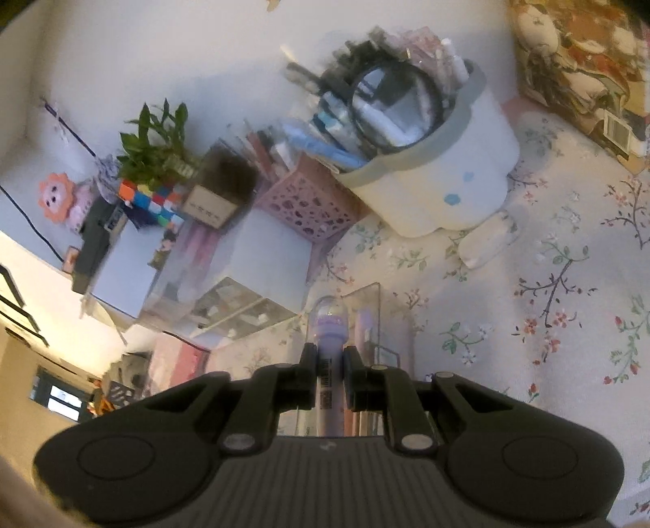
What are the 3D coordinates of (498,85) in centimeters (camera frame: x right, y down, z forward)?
(17.8, -20.5, 22.8)

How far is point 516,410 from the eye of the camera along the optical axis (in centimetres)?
6.1

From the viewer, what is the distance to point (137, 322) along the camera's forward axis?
33.4 cm

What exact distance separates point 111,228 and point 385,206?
0.347 m

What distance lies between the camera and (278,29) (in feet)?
0.699

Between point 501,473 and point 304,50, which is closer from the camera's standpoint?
point 501,473

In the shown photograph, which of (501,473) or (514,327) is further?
(514,327)

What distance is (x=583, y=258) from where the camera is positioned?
0.137 metres

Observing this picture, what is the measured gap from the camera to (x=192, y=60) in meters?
0.235

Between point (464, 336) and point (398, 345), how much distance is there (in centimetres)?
4.5

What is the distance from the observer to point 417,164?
0.174 m

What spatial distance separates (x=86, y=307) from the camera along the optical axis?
289 mm

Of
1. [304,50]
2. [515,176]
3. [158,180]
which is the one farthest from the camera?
[158,180]

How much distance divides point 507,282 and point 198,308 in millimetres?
325

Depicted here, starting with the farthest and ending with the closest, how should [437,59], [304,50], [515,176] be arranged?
[304,50] → [515,176] → [437,59]

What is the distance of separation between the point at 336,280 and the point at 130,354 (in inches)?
48.25

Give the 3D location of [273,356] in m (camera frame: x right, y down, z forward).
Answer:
(-0.060, 0.083, 0.328)

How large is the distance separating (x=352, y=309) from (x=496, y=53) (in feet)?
0.950

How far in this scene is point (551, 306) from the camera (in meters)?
0.144

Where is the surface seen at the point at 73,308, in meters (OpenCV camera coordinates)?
(-0.937, 0.099, 0.821)

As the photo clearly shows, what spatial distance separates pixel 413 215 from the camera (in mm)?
229

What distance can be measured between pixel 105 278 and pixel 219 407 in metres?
0.315

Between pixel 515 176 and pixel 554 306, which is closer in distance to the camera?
pixel 554 306
